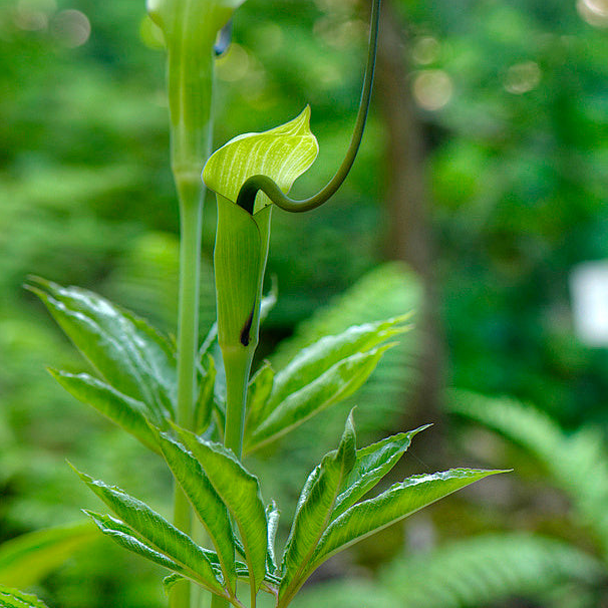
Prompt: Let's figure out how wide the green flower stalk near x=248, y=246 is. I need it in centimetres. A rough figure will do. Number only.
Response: 2

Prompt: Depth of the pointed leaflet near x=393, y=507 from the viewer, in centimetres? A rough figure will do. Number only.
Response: 39

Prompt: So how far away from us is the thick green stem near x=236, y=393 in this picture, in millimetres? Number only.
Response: 426

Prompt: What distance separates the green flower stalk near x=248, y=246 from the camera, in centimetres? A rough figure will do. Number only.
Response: 41

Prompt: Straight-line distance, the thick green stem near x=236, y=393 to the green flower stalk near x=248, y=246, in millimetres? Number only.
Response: 64

